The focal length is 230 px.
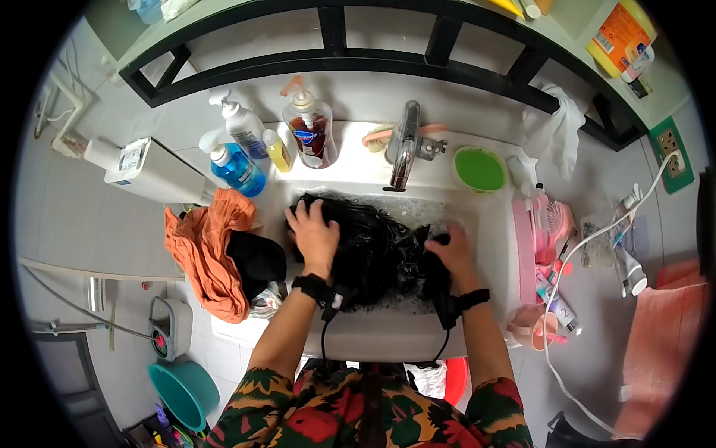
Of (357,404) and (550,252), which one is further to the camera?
(550,252)

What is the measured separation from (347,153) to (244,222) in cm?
26.1

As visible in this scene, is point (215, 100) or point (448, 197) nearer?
point (215, 100)

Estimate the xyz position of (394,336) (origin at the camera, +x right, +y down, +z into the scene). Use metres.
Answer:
(0.054, 0.214, 0.392)

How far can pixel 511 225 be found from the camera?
46.1 cm

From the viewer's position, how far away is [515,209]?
0.47 metres

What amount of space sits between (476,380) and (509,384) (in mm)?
67

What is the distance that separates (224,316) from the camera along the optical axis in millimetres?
287

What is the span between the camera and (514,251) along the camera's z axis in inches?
17.63

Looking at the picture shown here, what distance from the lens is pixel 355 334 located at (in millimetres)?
393

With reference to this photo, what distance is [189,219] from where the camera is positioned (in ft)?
1.06

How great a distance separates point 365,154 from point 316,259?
0.834 feet

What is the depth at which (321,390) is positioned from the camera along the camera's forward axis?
0.30 metres

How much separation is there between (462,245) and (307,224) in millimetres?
305

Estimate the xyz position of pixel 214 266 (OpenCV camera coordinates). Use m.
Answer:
(-0.229, 0.065, 0.286)

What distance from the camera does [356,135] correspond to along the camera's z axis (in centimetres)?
47.7

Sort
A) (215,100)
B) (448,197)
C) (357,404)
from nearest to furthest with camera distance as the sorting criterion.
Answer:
1. (357,404)
2. (215,100)
3. (448,197)

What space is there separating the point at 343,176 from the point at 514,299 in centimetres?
49.0

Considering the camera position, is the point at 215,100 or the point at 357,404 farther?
the point at 215,100

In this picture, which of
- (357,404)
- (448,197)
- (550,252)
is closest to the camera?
(357,404)

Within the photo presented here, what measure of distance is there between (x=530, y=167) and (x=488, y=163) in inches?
5.41

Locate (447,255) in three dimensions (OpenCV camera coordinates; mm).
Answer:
(156, 63, 417)

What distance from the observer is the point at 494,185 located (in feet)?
1.70
